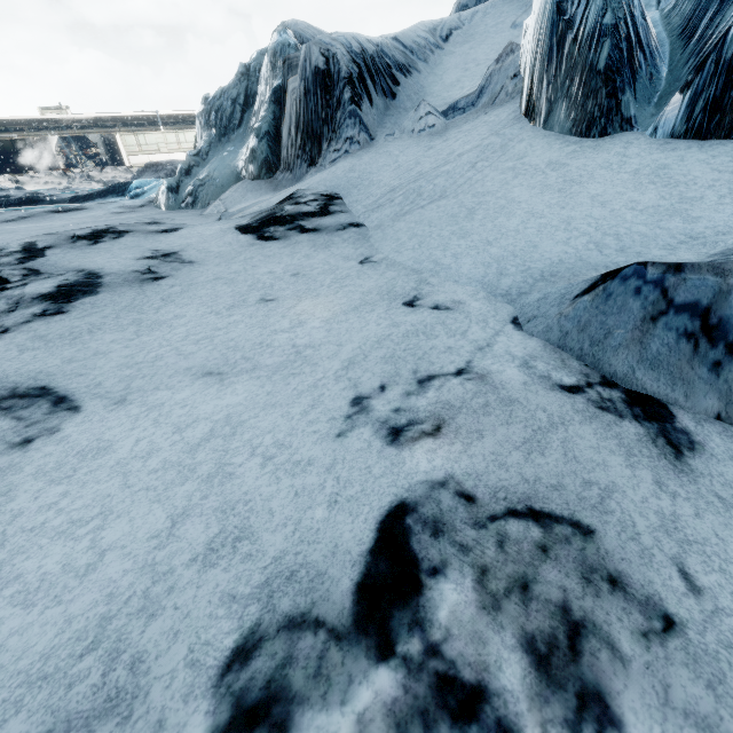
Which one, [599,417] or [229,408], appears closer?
[599,417]

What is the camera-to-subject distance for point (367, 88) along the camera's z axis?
780cm

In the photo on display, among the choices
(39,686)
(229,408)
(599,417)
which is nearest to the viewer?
(39,686)

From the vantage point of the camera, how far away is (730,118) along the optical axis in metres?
3.20

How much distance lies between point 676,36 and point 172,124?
1976 inches

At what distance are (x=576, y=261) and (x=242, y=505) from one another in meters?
2.74

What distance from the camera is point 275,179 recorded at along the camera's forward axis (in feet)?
31.2

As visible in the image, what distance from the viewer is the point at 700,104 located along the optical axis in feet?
10.8

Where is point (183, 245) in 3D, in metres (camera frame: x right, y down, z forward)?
(-2.30, -1.52, 4.62)

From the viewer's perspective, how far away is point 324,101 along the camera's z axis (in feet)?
25.8

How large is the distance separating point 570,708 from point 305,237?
4.69 m

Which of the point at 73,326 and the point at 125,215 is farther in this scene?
the point at 125,215

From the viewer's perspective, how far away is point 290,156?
9047 millimetres

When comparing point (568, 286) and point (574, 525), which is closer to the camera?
point (574, 525)

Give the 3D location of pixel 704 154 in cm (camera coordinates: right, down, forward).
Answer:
(297, -186, 321)

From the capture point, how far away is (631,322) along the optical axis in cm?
178

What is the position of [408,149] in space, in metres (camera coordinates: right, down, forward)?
(0.77, -3.99, 6.73)

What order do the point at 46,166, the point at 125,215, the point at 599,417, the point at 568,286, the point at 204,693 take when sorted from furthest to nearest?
the point at 46,166
the point at 125,215
the point at 568,286
the point at 599,417
the point at 204,693

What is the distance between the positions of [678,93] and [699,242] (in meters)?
2.16

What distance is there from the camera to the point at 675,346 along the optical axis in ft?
5.59

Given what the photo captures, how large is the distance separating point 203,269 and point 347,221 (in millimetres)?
2064

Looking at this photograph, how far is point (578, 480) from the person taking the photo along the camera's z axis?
128cm

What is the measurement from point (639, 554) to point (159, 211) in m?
13.5
